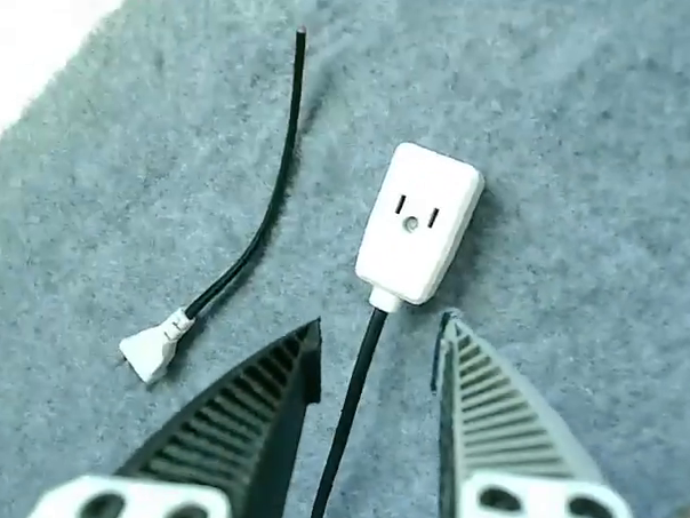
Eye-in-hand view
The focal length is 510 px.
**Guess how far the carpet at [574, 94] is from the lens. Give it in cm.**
17.2 cm, roughly.

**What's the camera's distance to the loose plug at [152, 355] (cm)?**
Around 23.6 cm.

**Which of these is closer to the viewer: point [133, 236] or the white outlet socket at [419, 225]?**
The white outlet socket at [419, 225] is nearer.

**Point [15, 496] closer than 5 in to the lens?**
No.

